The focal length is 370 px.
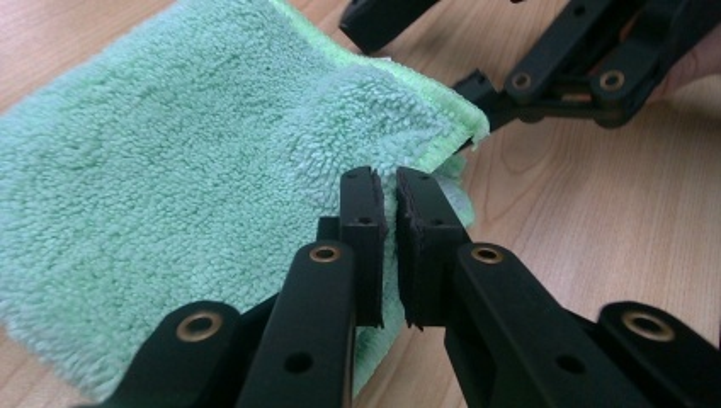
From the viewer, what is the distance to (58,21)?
0.150m

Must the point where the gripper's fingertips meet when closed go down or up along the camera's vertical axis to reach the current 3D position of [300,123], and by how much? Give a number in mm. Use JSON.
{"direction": "up", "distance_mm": 20}

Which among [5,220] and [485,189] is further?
[485,189]

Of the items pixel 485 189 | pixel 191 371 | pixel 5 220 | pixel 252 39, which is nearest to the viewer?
pixel 191 371

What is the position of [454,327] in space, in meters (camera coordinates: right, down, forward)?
(0.019, 0.025, 0.076)

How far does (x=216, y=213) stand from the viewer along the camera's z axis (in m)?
0.100

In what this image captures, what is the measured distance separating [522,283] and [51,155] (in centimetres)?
12.0

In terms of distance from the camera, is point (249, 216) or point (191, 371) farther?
point (249, 216)

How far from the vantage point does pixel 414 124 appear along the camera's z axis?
0.114 m

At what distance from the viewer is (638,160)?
172mm

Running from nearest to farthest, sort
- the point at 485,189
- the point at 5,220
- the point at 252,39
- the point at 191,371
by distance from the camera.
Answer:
1. the point at 191,371
2. the point at 5,220
3. the point at 252,39
4. the point at 485,189

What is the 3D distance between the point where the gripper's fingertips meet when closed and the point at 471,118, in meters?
0.035

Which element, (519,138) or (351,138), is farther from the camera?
(519,138)

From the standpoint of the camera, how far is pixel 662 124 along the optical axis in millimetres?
184

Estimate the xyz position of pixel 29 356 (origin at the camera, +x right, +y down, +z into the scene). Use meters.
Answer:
(-0.082, 0.038, 0.091)

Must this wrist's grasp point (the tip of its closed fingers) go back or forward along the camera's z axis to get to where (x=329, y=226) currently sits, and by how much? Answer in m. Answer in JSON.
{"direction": "back", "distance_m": 0.018}

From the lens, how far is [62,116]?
101mm

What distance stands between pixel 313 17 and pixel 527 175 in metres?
0.124

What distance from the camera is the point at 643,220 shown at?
0.519 ft

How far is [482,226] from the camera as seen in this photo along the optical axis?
145 mm

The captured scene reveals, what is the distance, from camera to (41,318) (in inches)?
3.53

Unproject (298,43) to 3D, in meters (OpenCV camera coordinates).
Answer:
(-0.021, -0.055, 0.125)

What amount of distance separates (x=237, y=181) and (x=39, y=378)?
67 millimetres

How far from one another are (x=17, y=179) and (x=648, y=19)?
16.9 cm

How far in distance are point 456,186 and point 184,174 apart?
3.49 inches

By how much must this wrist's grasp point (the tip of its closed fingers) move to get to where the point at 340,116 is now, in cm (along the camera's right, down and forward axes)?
(-1.1, -2.1, 0.2)
